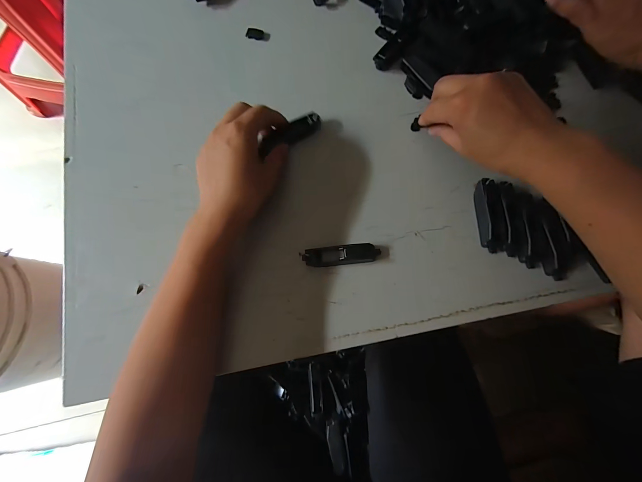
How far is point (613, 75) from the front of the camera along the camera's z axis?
330 millimetres

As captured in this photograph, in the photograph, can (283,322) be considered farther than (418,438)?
No

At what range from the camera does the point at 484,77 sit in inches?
8.98

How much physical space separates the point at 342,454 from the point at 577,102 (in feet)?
1.747

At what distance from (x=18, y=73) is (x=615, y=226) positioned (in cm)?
141.2

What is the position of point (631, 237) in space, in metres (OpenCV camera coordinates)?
(0.202, -0.002, 0.185)

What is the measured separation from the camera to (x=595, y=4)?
293mm

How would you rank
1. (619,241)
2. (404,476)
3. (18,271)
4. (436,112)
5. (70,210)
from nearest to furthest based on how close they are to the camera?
1. (619,241)
2. (436,112)
3. (70,210)
4. (404,476)
5. (18,271)

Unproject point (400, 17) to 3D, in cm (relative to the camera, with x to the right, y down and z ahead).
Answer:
(9.3, -26.2, 33.3)

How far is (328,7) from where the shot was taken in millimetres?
363

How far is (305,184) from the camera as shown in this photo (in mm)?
301

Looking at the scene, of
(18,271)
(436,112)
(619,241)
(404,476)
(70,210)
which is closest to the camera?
(619,241)

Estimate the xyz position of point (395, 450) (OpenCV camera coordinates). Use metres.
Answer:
(0.100, 0.280, 0.381)

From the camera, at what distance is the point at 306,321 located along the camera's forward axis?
27.7cm

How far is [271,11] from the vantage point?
1.195ft

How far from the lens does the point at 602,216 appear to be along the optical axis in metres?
0.195

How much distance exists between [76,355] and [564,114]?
1.892ft

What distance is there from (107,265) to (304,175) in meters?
0.216

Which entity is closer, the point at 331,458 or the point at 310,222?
the point at 310,222

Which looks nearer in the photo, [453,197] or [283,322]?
[283,322]

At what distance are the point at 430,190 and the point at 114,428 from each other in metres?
0.347

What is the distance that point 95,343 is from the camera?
0.264 meters

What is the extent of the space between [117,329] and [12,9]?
2.648 feet
